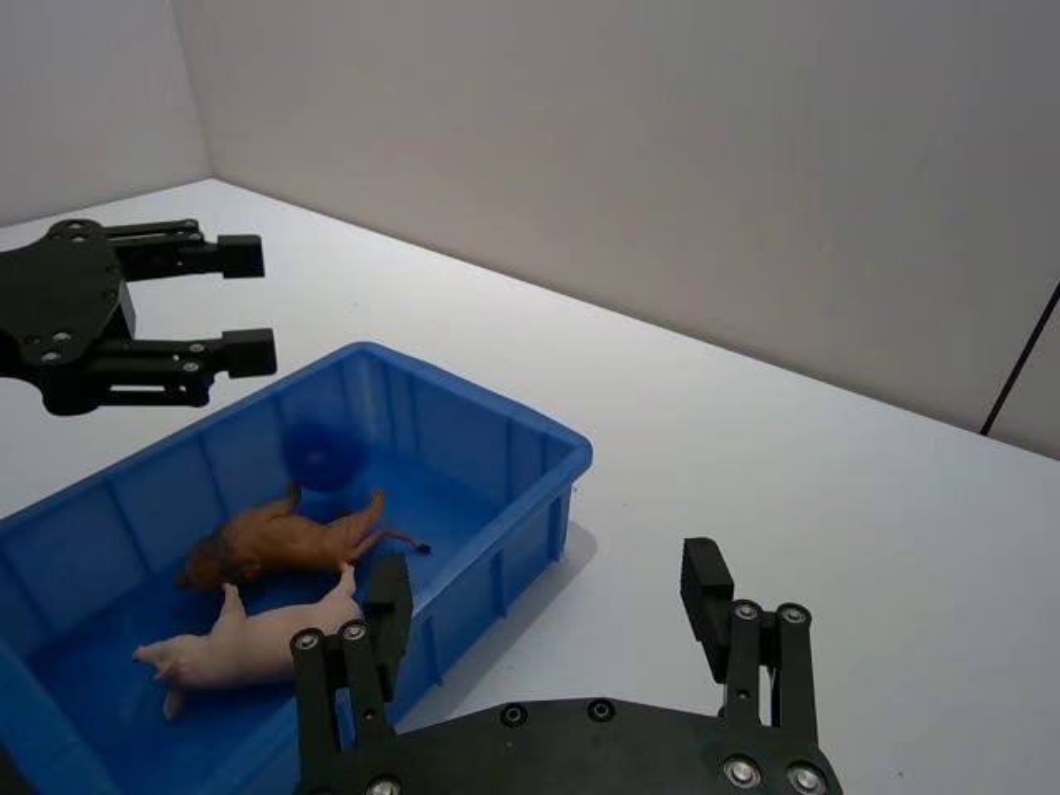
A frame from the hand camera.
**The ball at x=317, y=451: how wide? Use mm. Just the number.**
47

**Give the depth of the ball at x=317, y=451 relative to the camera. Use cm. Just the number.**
37.0

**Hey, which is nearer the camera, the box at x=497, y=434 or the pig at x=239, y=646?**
pig

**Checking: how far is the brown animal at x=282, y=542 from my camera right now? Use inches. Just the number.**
13.0

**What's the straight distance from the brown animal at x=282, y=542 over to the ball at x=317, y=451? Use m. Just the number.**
0.060

